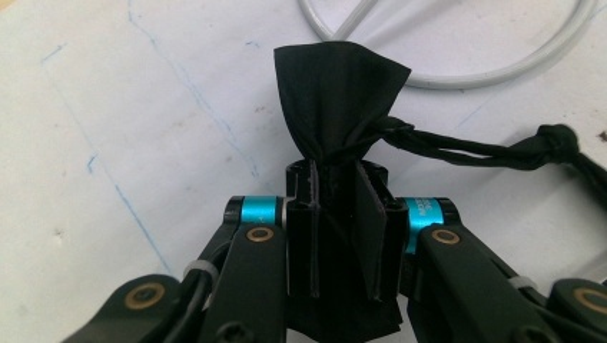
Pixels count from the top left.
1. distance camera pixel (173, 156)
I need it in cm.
13.9 cm
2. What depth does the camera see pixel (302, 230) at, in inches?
3.1 in
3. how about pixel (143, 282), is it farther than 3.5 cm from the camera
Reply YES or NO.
YES
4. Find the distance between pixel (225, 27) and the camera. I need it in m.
0.153 m
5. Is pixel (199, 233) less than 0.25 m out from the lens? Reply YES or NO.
YES
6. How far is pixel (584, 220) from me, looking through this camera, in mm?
115 mm
